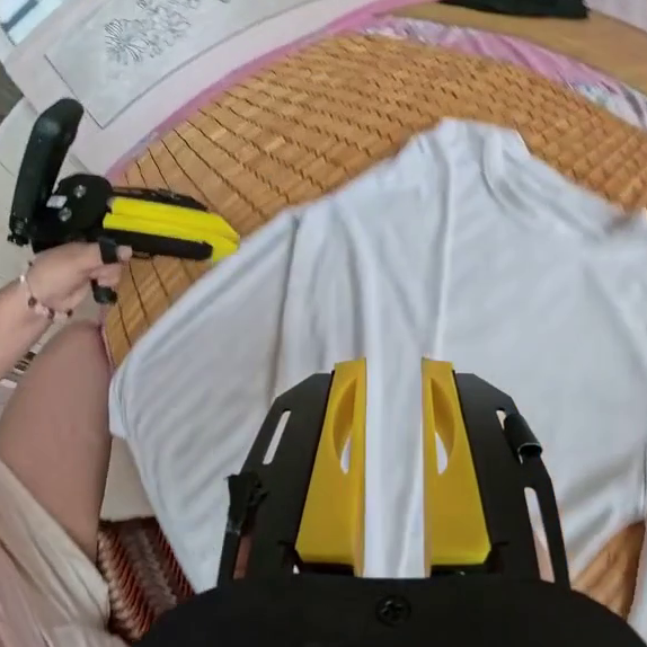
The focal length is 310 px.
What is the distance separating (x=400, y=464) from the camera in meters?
0.223

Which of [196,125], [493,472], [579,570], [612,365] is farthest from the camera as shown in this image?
[196,125]

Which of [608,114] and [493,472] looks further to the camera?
[608,114]

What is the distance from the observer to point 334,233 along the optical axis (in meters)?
0.341

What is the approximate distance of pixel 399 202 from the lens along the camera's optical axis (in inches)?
13.13

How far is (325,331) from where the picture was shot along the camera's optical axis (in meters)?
0.293

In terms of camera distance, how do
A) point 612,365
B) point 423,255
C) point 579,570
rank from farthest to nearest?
point 423,255, point 612,365, point 579,570

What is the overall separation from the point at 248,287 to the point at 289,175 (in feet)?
0.598

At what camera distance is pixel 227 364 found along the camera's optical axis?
0.318m

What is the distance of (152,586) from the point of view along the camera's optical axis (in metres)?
0.309

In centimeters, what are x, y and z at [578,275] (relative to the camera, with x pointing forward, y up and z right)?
(23.5, 5.4, 23.8)

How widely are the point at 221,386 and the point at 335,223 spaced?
20.8 cm

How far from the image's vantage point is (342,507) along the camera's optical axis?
0.063 metres

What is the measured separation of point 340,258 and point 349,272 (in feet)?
0.068

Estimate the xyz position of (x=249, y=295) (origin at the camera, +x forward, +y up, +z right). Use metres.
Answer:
(0.345, 0.030, -0.080)

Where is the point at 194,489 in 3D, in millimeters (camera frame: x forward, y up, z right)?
(278, -157, -135)

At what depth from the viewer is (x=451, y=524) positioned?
0.054 metres

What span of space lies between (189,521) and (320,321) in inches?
9.42

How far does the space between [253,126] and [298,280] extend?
40.0cm

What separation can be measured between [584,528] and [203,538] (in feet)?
1.112

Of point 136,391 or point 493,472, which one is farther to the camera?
point 136,391

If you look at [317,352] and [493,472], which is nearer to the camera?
[493,472]

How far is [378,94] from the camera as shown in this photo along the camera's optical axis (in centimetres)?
47.0
